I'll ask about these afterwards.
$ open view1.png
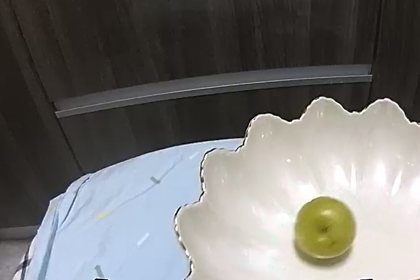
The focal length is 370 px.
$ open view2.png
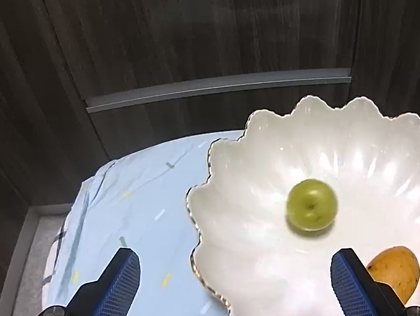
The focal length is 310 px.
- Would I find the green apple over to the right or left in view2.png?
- Right
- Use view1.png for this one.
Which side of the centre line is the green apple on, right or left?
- Right
